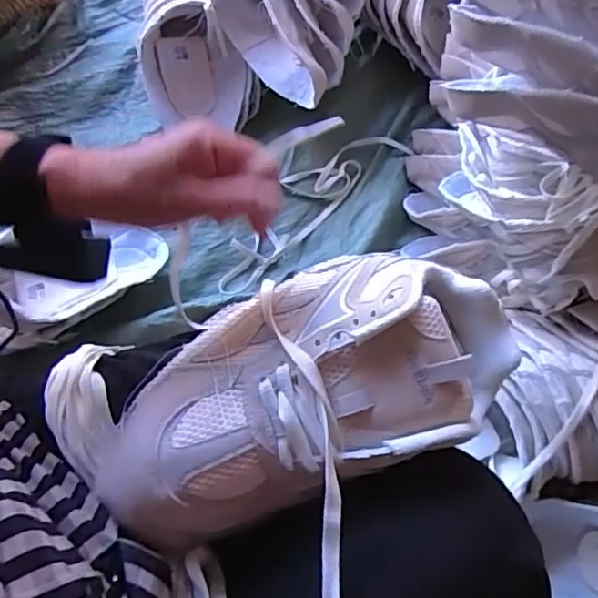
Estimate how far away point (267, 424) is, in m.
0.32
